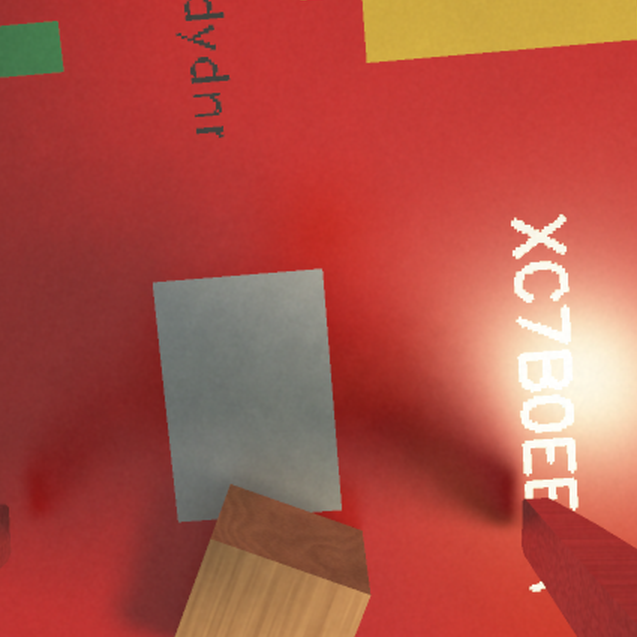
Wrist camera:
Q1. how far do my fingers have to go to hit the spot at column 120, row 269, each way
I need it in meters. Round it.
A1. Left 0.03 m; up 0.05 m; forward 0.01 m

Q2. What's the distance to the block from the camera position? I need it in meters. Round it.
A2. 0.11 m

